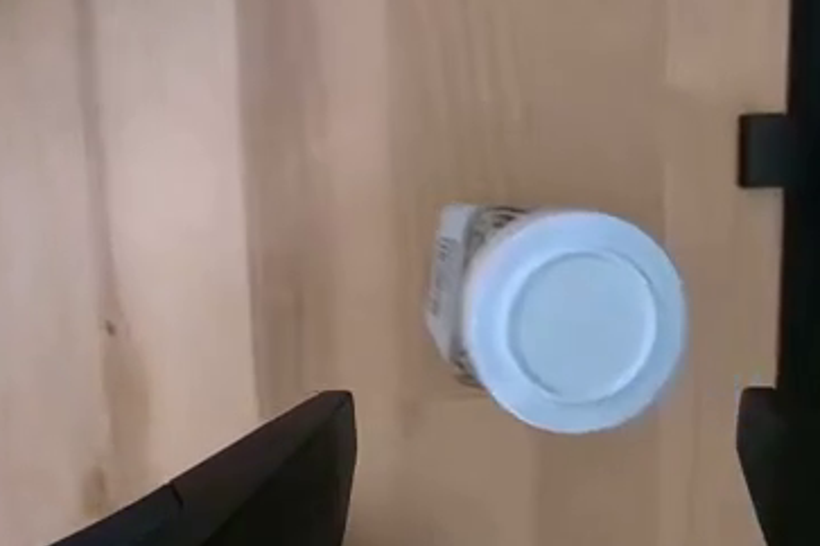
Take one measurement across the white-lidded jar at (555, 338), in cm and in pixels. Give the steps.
Real span ~ 4.3 cm
Edges: (551, 429), (562, 210)
Apparent span = sqrt((562 - 551)**2 + (429 - 210)**2) = 219 px
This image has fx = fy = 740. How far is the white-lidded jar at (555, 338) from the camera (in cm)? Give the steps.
Distance from the camera = focal length * real span / apparent span = 740 * 4.3 / 219 = 14.5 cm
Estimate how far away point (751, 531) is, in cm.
27.3
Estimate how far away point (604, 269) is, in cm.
14.4
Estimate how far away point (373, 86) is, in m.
0.232
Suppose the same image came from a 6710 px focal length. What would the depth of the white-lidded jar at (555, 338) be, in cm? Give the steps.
Distance from the camera = focal length * real span / apparent span = 6710 * 4.3 / 219 = 131.7 cm
